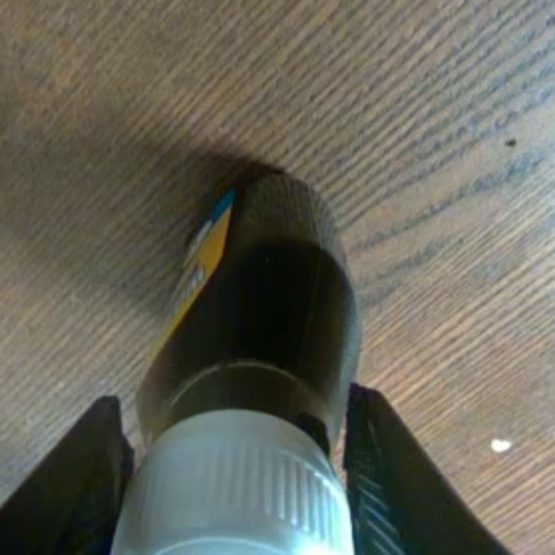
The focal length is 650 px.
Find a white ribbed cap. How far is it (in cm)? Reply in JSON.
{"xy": [235, 492], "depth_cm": 7.1}
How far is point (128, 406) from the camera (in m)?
0.198
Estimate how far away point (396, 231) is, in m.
0.173
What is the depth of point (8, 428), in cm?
20.5
